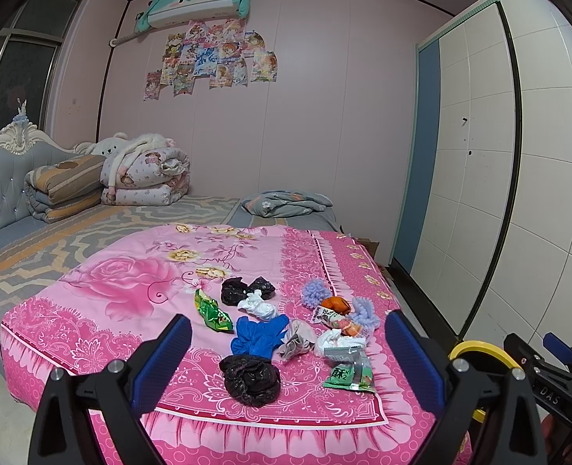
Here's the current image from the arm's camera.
Query: depth from camera for the spot at 138,79
[m] No need to be exact. Answer in a sentence.
Result: Seen from the camera, the spot at 138,79 lies at a depth of 1.6 m.
Query: Is the spot at 431,171 less than 0.87 m away from where the picture was taken?
Result: no
Query: Could you estimate how far the spot at 425,108 is from the camera (m)? No need to be exact. Answer in a sentence.
Result: The spot at 425,108 is at a depth of 1.5 m.
Query: Which one is farther, camera-wise: the spot at 212,86 or the spot at 110,201? Answer in a sentence.
Result: Measured from the camera, the farther of the spot at 212,86 and the spot at 110,201 is the spot at 212,86.
Query: The spot at 190,154 is how far from the camera (m)? No need to be exact. Answer in a sentence.
Result: Relative to the camera, the spot at 190,154 sits at a depth of 1.9 m.
Query: I'm checking: the spot at 319,400 further than 0.2 m from the camera?
Result: yes
